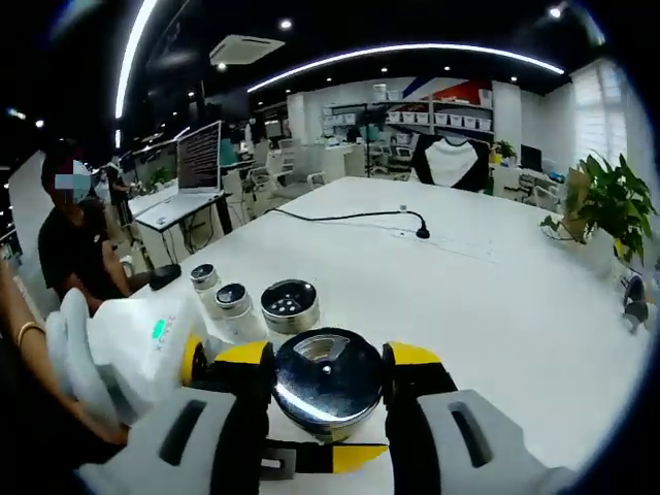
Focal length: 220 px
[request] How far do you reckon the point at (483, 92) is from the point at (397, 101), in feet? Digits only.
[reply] 7.0
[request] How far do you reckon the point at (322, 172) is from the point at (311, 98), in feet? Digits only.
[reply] 15.0
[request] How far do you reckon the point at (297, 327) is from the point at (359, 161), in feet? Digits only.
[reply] 14.0
